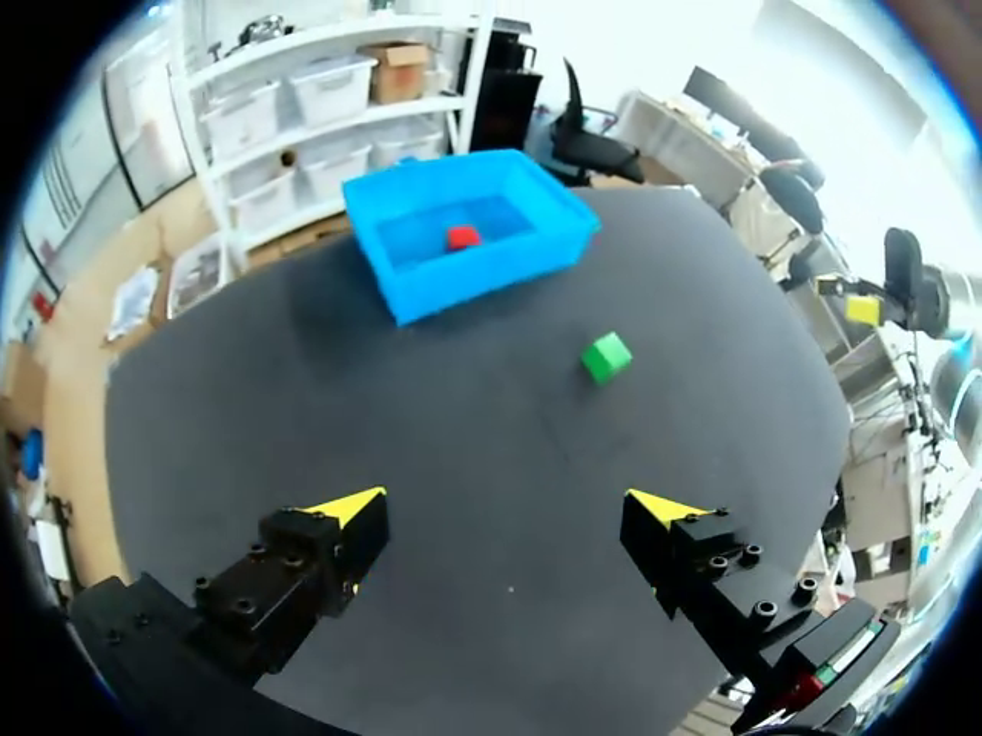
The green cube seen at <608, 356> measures 4.2 cm across.
